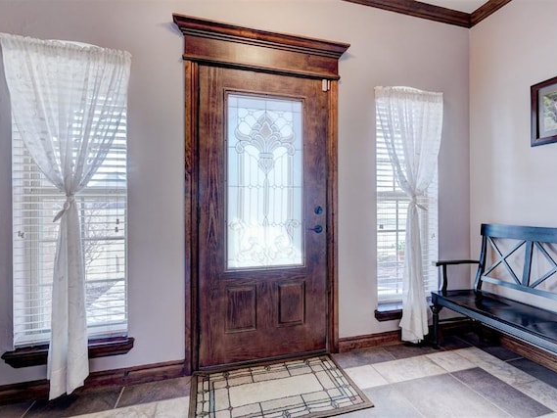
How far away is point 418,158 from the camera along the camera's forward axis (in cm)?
250

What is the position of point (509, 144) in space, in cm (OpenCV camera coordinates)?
(191, -53, 243)

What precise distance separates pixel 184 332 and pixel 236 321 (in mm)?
363

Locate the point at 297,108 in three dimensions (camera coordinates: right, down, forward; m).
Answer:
(0.15, -0.78, 2.34)

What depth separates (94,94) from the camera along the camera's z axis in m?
1.94

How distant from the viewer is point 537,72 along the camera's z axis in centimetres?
221

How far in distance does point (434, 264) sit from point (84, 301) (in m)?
2.62

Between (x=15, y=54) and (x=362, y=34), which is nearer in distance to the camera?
(x=15, y=54)

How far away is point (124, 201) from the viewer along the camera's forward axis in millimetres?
2081

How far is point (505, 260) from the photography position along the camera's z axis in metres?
2.36

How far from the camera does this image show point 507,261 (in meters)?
2.43

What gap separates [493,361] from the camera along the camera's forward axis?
7.23 ft

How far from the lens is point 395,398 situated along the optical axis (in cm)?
181

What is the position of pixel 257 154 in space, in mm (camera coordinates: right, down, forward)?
(-151, -411, 2262)

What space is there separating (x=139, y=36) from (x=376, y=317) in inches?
109

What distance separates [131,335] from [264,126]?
5.69 feet

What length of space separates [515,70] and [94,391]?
12.8 ft

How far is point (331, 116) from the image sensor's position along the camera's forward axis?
7.85 feet

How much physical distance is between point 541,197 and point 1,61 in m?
3.75
